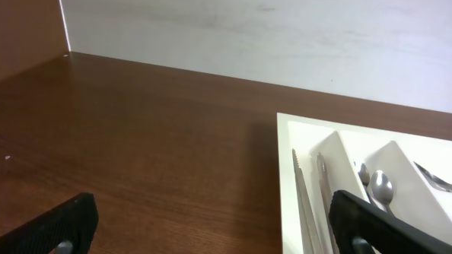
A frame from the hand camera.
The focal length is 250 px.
1. How close are the fingertips to the metal utensil at pixel (445, 185), distance-wise, in mm?
404 mm.
2. How much further along its pointing direction must the tool tip go to reach the level of the metal spoon at pixel (380, 185), in mm?
185 mm.
3. Lateral offset direction of the metal spoon at pixel (380, 185) relative to the TCP: left or right?
Right.
